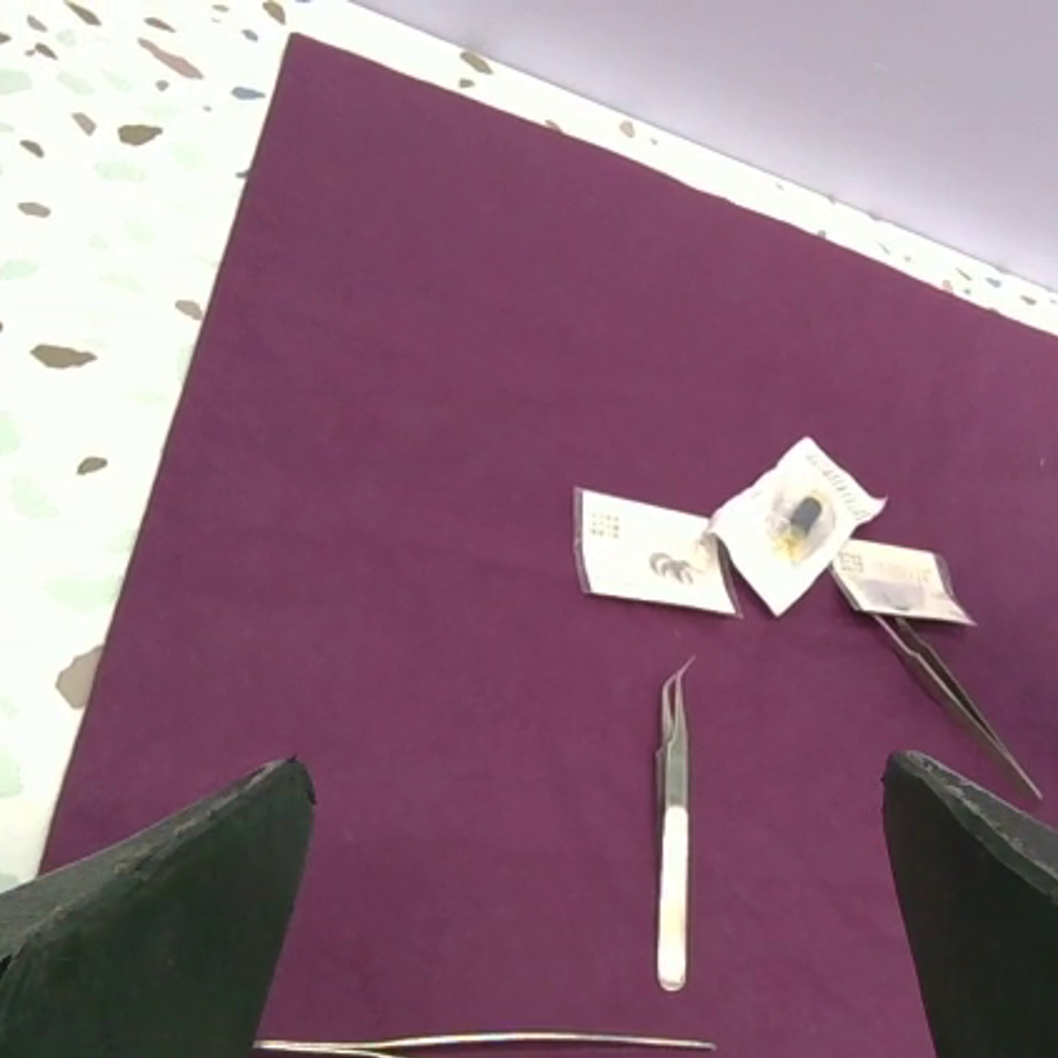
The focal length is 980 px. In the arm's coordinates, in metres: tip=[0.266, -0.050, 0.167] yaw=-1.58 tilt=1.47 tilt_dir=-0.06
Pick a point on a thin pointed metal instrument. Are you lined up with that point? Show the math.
Thin pointed metal instrument: pixel (388, 1051)
Going straight down, the gripper lands at: (378, 1002)
Offset right in the image: about 0.004 m
Offset up in the image: about -0.012 m
Image right, in the arm's axes = (cos(yaw), sin(yaw)) = (cos(-1.58), sin(-1.58)) = (-0.009, -1.000)
Image up, in the arm's axes = (-sin(yaw), cos(yaw)) = (1.000, -0.009)
Move = offset right * image right + offset up * image up = 0.004 * (-0.009, -1.000) + (-0.012) * (1.000, -0.009) = (-0.012, -0.004) m
Target = tip + move = (0.266, -0.050) + (-0.012, -0.004) = (0.254, -0.054) m
Distance to move = sqrt((-0.012)^2 + (-0.004)^2) = 0.013 m
Lined up (within 0.02 m)? 0.013 < 0.02, so yes
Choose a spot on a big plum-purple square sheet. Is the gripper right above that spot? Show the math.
Big plum-purple square sheet: pixel (471, 313)
Going straight down, the gripper lands at: (378, 1002)
Offset right in the image: about -0.004 m
Offset up in the image: about 0.290 m
Image right, in the arm's axes = (cos(yaw), sin(yaw)) = (cos(-1.58), sin(-1.58)) = (-0.009, -1.000)
Image up, in the arm's axes = (-sin(yaw), cos(yaw)) = (1.000, -0.009)
Move = offset right * image right + offset up * image up = -0.004 * (-0.009, -1.000) + 0.290 * (1.000, -0.009) = (0.290, 0.001) m
Target = tip + move = (0.266, -0.050) + (0.290, 0.001) = (0.556, -0.049) m
Distance to move = sqrt(0.290^2 + 0.001^2) = 0.290 m
Lined up (within 0.02 m)? 0.290 >= 0.02, so no
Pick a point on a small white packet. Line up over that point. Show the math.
Small white packet: pixel (781, 531)
Going straight down, the gripper lands at: (378, 1002)
Offset right in the image: about 0.145 m
Offset up in the image: about 0.213 m
Image right, in the arm's axes = (cos(yaw), sin(yaw)) = (cos(-1.58), sin(-1.58)) = (-0.009, -1.000)
Image up, in the arm's axes = (-sin(yaw), cos(yaw)) = (1.000, -0.009)
Move = offset right * image right + offset up * image up = 0.145 * (-0.009, -1.000) + 0.213 * (1.000, -0.009) = (0.212, -0.147) m
Target = tip + move = (0.266, -0.050) + (0.212, -0.147) = (0.478, -0.197) m
Distance to move = sqrt(0.212^2 + (-0.147)^2) = 0.258 m
Lined up already (within 0.02 m)? 0.258 >= 0.02, so no
